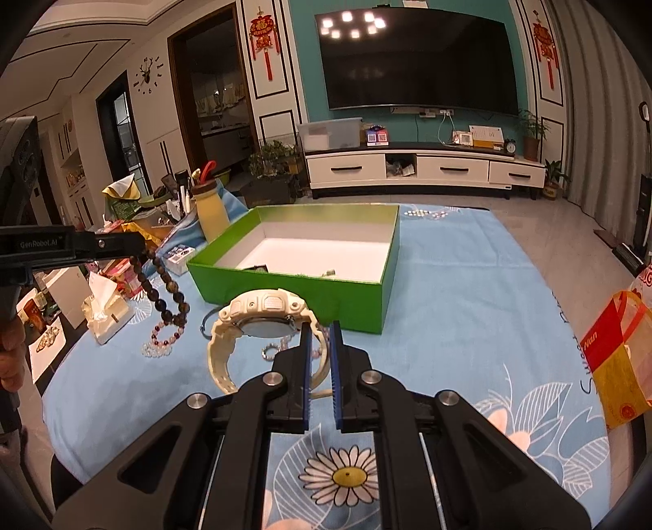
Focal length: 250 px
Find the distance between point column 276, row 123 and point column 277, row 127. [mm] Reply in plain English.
The distance of point column 276, row 123 from point column 277, row 127 is about 39 millimetres.
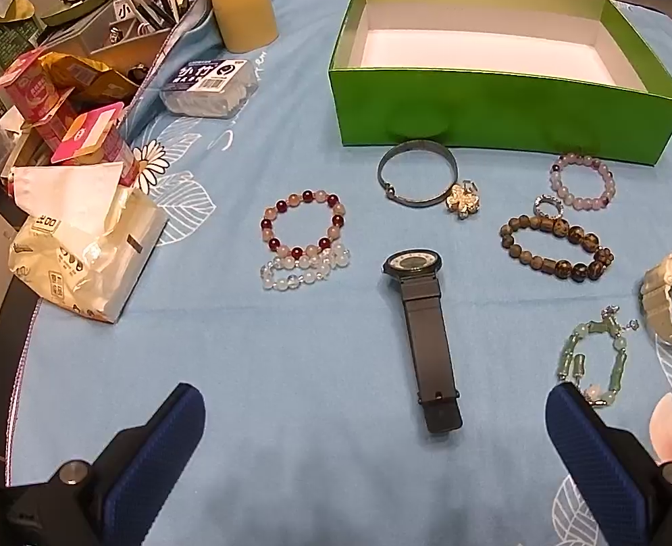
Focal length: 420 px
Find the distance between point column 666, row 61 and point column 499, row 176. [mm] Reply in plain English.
The distance of point column 666, row 61 from point column 499, row 176 is about 358 millimetres.
